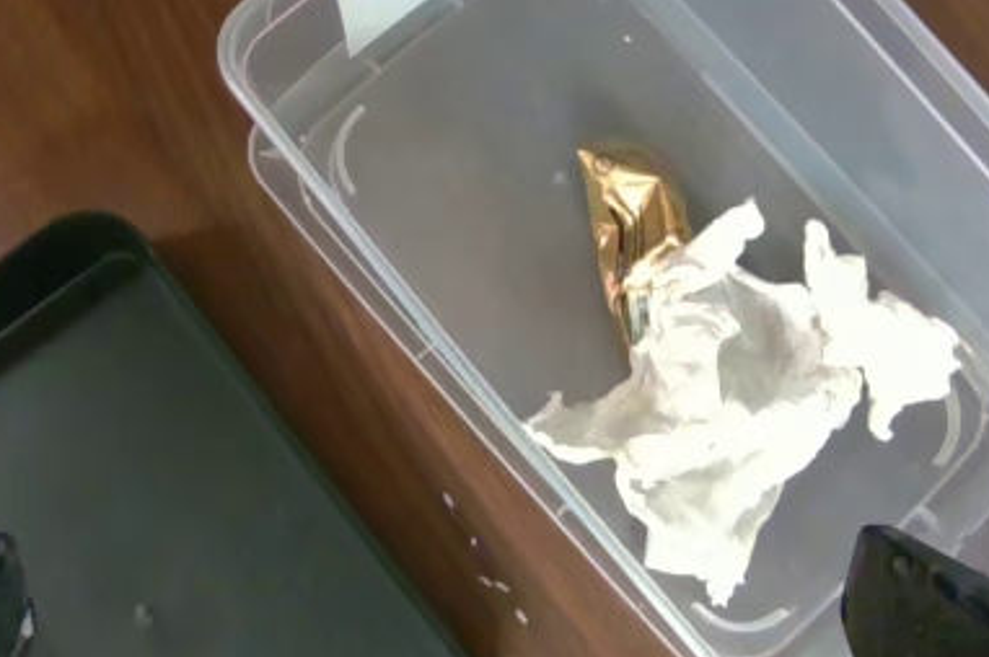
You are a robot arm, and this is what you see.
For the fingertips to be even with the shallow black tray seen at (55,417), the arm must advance 20.6 cm.
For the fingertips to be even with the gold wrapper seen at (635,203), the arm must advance 24.2 cm.
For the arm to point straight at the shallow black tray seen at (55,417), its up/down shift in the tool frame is 12.5 cm down.
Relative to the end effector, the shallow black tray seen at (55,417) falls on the left.
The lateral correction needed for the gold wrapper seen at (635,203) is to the right.
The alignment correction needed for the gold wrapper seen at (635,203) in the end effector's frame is 7.5 cm right and 4.7 cm down.
